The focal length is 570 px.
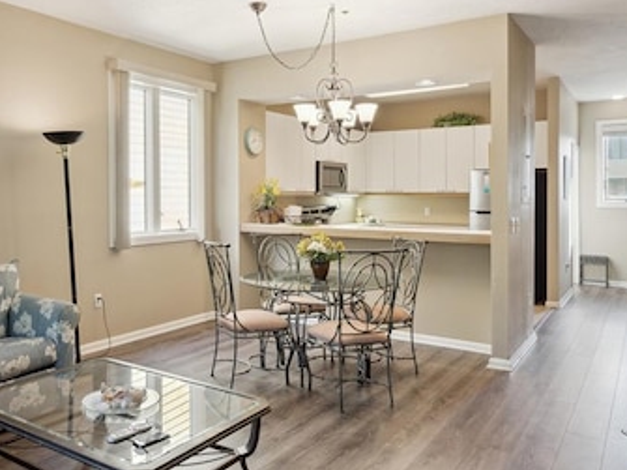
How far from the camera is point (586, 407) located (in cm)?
401

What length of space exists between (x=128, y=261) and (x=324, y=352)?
191cm

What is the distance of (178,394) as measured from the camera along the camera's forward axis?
2.64m

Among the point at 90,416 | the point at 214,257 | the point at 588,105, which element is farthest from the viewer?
the point at 588,105

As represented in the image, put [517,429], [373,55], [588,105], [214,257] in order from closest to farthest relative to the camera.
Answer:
[517,429] < [214,257] < [373,55] < [588,105]

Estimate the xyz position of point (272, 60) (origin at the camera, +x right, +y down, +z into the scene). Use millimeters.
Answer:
(-430, -1753, 5609)

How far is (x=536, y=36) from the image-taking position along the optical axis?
527cm

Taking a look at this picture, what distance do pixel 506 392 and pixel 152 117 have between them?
3.77m

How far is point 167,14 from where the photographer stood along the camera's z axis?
4.23 m

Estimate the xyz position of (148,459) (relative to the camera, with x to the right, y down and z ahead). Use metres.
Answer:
(-0.58, 0.78, 1.97)

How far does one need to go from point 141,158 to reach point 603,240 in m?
7.02

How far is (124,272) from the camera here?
16.3 ft

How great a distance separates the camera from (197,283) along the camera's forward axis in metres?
5.83

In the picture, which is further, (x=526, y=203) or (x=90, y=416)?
(x=526, y=203)

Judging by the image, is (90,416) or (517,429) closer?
(90,416)

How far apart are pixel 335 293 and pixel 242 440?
51.7 inches

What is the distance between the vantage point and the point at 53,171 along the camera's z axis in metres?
4.30

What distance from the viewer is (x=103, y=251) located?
4.74 m

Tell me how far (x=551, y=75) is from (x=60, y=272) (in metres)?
5.86

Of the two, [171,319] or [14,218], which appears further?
[171,319]

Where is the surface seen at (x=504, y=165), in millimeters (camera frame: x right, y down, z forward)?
(1463, -555, 4680)

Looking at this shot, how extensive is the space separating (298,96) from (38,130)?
258 cm

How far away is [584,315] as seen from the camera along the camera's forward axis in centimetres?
692
